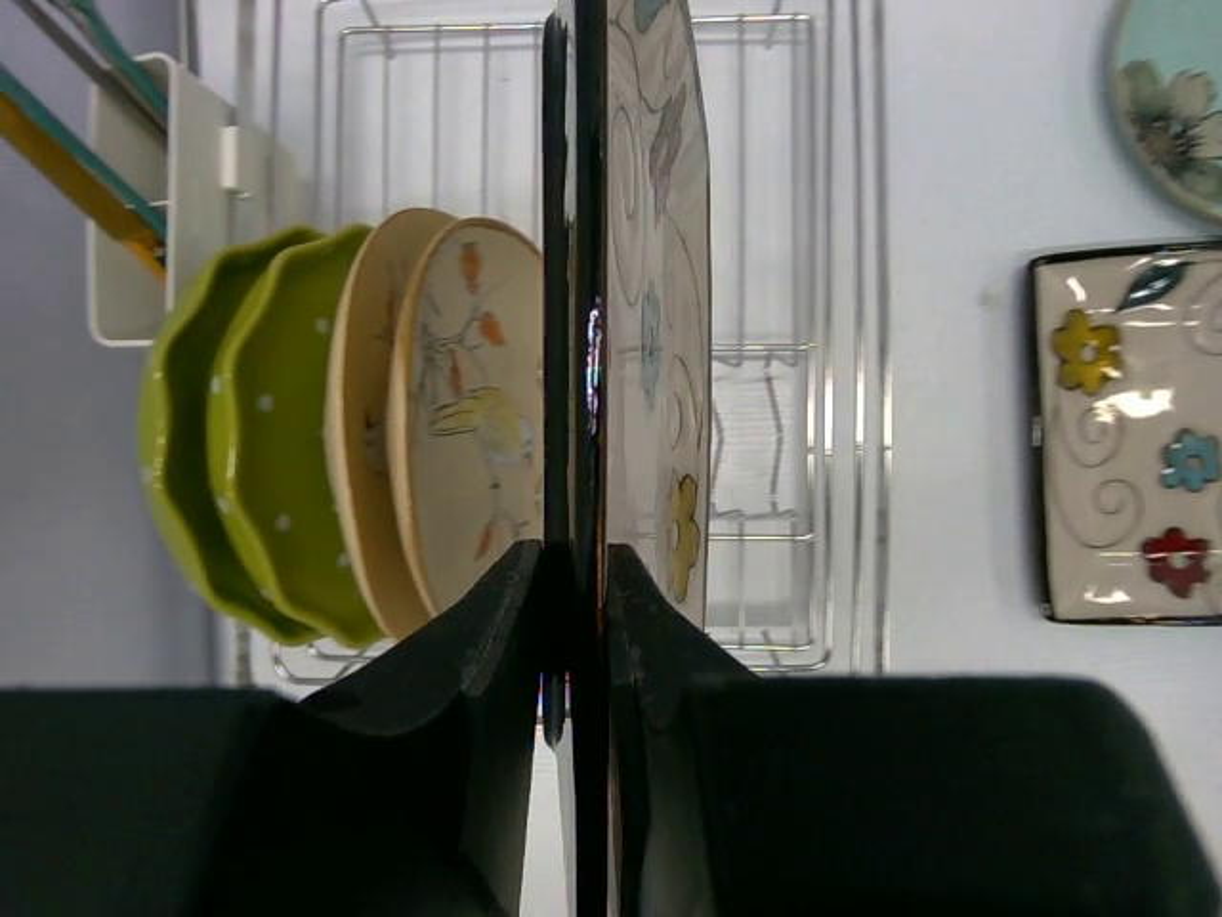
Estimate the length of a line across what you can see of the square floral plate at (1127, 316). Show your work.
True span ≈ 20.8 cm
Edge pixels: (1125, 249), (1125, 619)
Span in pixels = 619 - 249 = 370 px
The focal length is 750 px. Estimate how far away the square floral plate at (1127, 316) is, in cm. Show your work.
Depth = focal length × true span / span in pixels = 750 × 20.8 / 370 = 42.2 cm
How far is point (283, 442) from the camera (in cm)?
30.8
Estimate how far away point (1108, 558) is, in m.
0.419
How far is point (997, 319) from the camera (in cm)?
43.9
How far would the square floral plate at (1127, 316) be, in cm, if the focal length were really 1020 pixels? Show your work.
Depth = focal length × true span / span in pixels = 1020 × 20.8 / 370 = 57.3 cm
